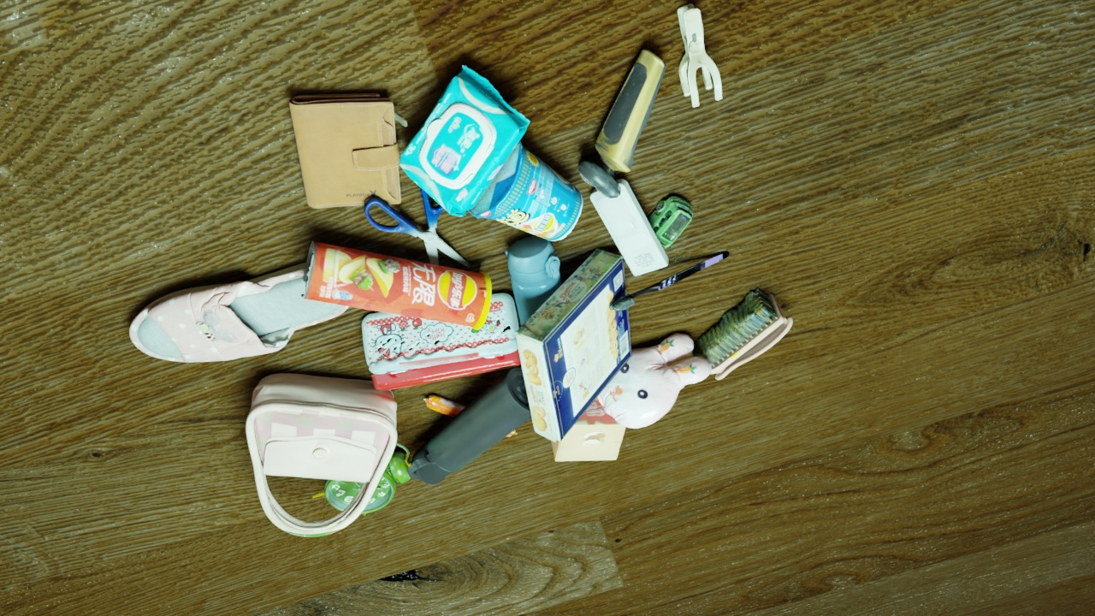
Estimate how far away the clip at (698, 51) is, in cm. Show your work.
Opposite edges: (686, 5), (715, 100)
Actual size across the view ~ 10.8 cm
Apparent size = sqrt((715 - 686)**2 + (100 - 5)**2) = 99 px
Focal length ~ 780 px
Depth = focal length * actual size / apparent size = 780 * 10.8 / 99 = 85.1 cm
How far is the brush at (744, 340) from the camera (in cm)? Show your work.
Opposite edges: (715, 379), (791, 318)
Actual size across the view ~ 13.7 cm
Apparent size = sqrt((791 - 715)**2 + (379 - 318)**2) = 97 px
Depth = focal length * actual size / apparent size = 780 * 13.7 / 97 = 110.2 cm
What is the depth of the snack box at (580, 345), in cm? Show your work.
Opposite edges: (606, 250), (551, 440)
Actual size across the view ~ 25.2 cm
Apparent size = sqrt((606 - 551)**2 + (440 - 250)**2) = 198 px
Depth = focal length * actual size / apparent size = 780 * 25.2 / 198 = 99.3 cm
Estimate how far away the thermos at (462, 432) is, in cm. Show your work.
Opposite edges: (411, 476), (523, 381)
Actual size across the view ~ 20.5 cm
Apparent size = sqrt((523 - 411)**2 + (476 - 381)**2) = 147 px
Depth = focal length * actual size / apparent size = 780 * 20.5 / 147 = 108.8 cm
